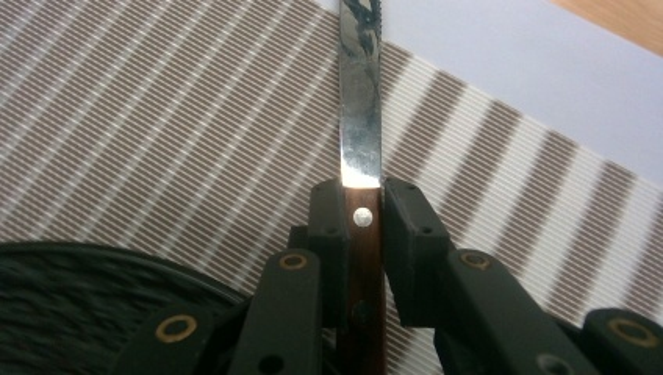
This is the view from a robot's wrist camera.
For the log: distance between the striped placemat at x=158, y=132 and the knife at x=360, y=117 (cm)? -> Just about 7.0 centimeters.
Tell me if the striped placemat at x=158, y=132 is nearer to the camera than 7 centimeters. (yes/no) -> no
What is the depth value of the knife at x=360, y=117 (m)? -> Approximately 0.097 meters.
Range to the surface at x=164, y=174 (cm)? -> About 11.3 centimeters from the camera.
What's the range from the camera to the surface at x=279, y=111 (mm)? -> 119 millimeters or so.
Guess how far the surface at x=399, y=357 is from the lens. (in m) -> 0.093 meters.
